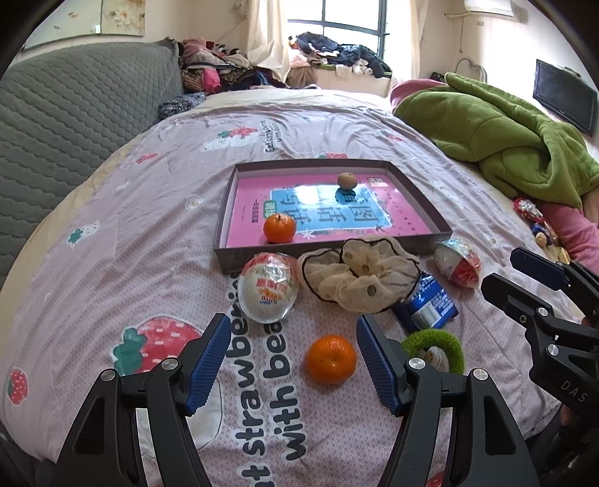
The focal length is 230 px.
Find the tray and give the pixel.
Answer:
(240, 259)

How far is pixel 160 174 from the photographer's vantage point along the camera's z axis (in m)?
0.416

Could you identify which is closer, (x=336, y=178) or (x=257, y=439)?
(x=257, y=439)

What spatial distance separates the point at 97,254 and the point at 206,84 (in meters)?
1.663

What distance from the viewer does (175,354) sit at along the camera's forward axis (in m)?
0.174

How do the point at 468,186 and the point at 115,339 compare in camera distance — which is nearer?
the point at 115,339

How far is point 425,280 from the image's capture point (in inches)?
8.04

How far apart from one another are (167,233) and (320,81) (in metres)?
2.783

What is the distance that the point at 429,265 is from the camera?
0.835 ft

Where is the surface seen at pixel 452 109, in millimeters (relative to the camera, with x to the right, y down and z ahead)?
(512, -481, 507)

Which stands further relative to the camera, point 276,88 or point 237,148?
point 276,88

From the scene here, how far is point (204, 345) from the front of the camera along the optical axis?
8.6cm

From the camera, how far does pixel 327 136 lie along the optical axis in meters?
0.549

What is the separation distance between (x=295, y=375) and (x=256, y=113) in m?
0.823

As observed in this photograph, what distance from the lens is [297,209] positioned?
1.076 feet

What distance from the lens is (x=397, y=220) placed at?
312 mm

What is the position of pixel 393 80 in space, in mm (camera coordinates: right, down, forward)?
(1223, -2212, 2083)

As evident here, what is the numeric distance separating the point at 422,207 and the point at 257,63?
2.252 meters
